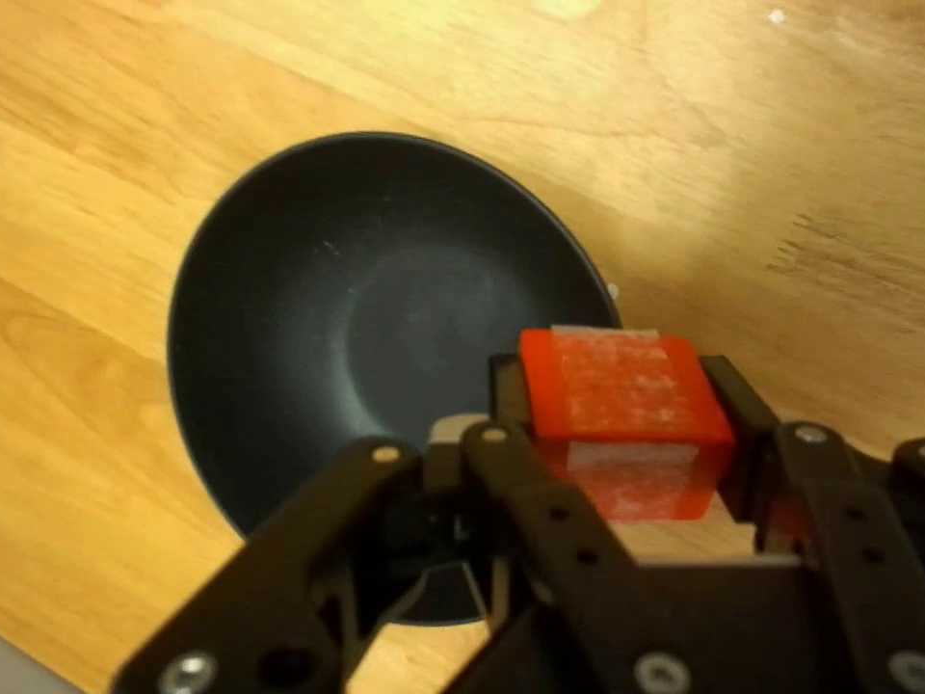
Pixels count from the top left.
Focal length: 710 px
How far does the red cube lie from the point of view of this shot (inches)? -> 5.9
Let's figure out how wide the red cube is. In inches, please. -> 1.6
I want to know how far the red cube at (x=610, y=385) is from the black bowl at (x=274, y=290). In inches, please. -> 7.1
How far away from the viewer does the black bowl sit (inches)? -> 11.4
